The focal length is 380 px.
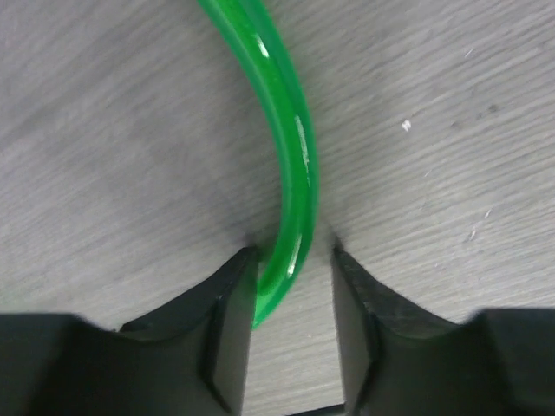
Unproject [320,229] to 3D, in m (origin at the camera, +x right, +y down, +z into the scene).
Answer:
(0.016, 0.008, 0.141)

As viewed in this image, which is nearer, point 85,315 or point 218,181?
point 218,181

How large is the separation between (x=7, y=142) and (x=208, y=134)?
0.065m

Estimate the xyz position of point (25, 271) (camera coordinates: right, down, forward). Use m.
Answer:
(-0.109, 0.028, 0.167)

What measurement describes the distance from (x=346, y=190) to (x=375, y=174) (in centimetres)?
1.1

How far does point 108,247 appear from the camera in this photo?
15.4 centimetres

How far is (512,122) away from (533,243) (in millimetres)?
59

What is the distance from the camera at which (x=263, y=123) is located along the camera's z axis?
0.113 meters

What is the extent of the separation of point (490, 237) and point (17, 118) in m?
0.166

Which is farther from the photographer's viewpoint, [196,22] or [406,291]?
[406,291]

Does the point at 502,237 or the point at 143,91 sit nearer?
the point at 143,91

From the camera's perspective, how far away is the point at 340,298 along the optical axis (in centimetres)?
11.5

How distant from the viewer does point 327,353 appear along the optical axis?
20.1cm

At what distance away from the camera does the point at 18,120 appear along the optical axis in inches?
4.64

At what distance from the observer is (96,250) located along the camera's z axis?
15.5cm

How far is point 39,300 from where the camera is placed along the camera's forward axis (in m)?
0.181

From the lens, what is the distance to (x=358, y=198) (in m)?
0.130

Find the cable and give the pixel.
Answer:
(296, 174)
